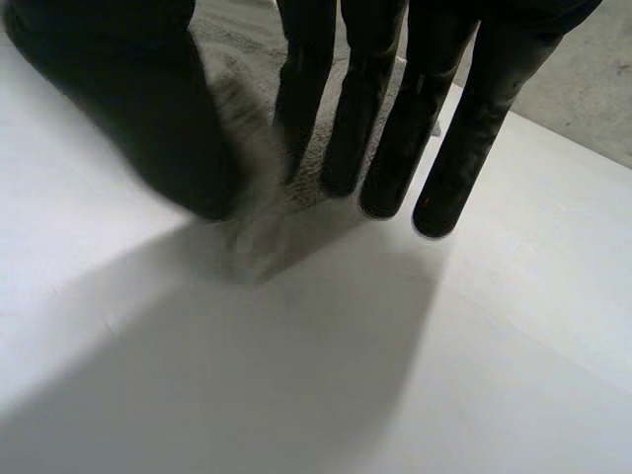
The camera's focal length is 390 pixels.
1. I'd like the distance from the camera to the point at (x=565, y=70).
It's roughly 549 mm from the lens.
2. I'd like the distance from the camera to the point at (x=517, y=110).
It's roughly 595 mm from the lens.
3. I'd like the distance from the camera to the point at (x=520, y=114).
It's roughly 595 mm from the lens.
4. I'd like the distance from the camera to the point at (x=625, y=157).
It's roughly 560 mm from the lens.
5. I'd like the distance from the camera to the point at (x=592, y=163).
It's roughly 501 mm from the lens.
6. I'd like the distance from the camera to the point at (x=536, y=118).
It's roughly 588 mm from the lens.
